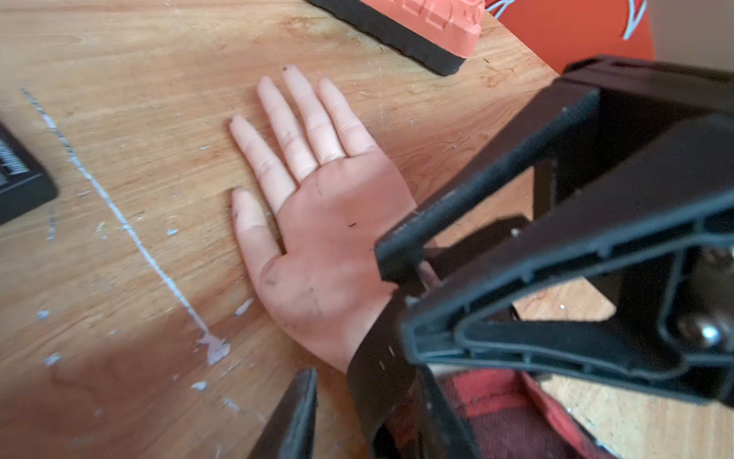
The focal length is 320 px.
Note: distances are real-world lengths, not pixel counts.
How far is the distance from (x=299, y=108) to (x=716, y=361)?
0.697ft

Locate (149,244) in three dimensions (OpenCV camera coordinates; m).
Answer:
(-0.108, 0.006, 0.159)

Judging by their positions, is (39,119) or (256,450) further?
(39,119)

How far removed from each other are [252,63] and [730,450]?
16.64 inches

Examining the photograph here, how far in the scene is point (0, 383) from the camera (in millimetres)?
120

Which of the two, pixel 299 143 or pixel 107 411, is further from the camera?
pixel 299 143

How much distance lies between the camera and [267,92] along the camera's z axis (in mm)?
214

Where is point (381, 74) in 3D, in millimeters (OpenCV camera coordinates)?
(14, -144, 308)

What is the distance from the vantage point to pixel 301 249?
0.565 ft

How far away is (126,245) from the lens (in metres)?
0.155

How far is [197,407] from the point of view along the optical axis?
0.138 m

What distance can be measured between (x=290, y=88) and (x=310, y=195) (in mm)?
80

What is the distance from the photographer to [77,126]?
0.567 ft

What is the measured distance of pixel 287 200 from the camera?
189 mm

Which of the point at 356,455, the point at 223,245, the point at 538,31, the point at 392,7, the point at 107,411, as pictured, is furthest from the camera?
the point at 538,31

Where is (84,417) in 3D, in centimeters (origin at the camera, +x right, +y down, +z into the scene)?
(-10.5, 6.4, 12.4)

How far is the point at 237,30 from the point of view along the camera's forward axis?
0.262 meters

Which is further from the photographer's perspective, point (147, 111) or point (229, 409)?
point (147, 111)

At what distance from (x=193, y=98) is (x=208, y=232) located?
10.0 centimetres

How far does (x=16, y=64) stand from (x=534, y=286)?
281mm

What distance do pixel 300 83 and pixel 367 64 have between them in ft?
0.394

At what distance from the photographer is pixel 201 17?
9.97 inches

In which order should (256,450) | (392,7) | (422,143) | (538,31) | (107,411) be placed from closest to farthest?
(256,450) < (107,411) < (422,143) < (392,7) < (538,31)
